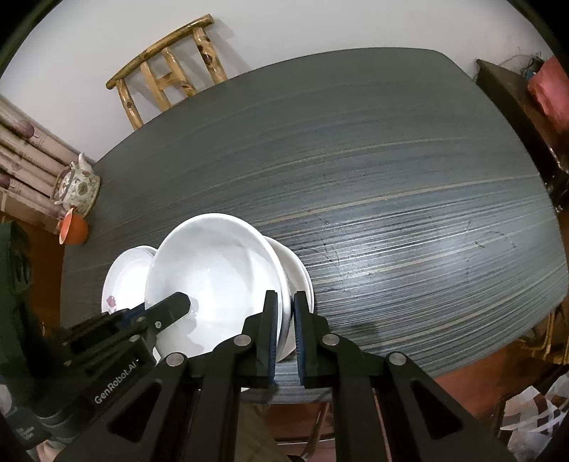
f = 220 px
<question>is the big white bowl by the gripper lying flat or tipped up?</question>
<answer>it's tipped up on its side, so you can see into it.</answer>
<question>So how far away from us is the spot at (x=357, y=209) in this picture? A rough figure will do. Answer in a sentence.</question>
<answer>The spot at (x=357, y=209) sits 9 inches from the camera.</answer>
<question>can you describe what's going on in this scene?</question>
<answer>a black gripper is at a dark, streaky-grained table with white dishes near its edge, and a large white bowl is tilted up by its jaws. a teapot and a small orange cup sit off to the left. there's a bamboo-style chair behind the table against a pale wall.</answer>
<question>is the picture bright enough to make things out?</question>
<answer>yes, it's well lit, with a soft sheen of light on the tabletop.</answer>
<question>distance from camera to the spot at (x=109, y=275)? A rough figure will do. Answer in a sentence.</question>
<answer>Looking through the camera, the spot at (x=109, y=275) is about 11 inches away.</answer>
